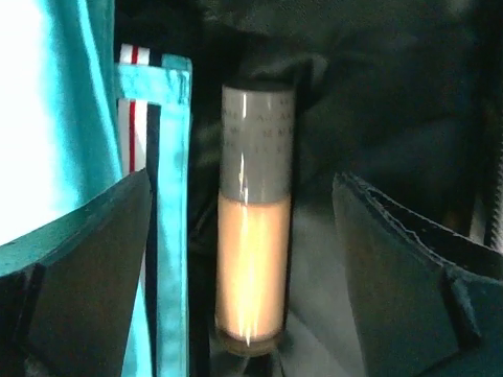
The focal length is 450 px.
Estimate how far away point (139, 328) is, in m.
0.157
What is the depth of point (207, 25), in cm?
17.6
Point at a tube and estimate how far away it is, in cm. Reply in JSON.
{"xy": [254, 263], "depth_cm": 18.1}
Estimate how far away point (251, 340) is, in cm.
18.5
